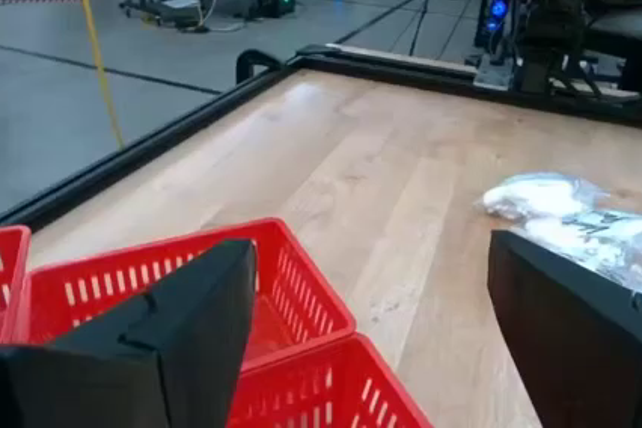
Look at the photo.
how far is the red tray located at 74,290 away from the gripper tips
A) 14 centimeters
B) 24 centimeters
B

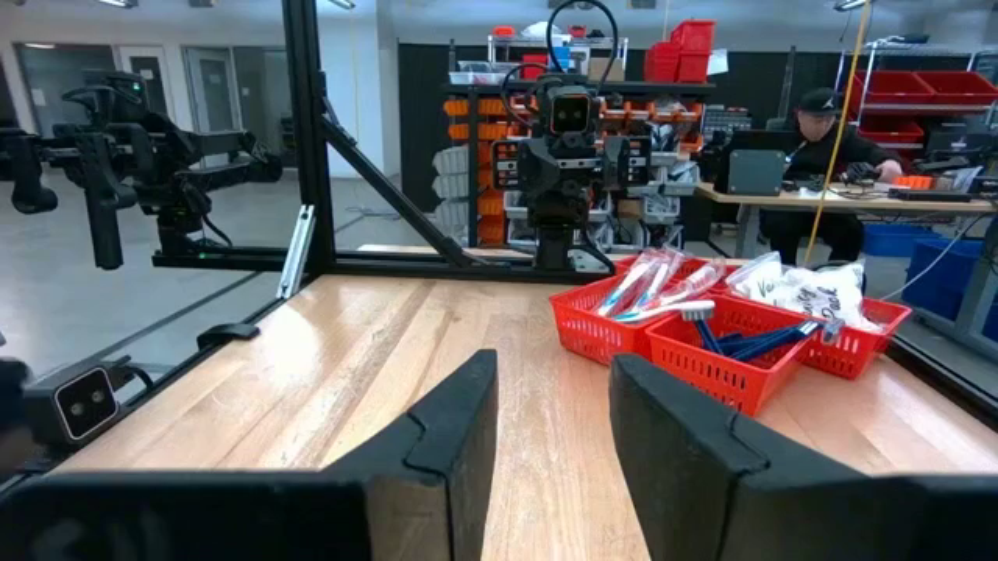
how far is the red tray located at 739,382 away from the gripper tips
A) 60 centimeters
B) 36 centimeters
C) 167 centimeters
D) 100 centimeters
B

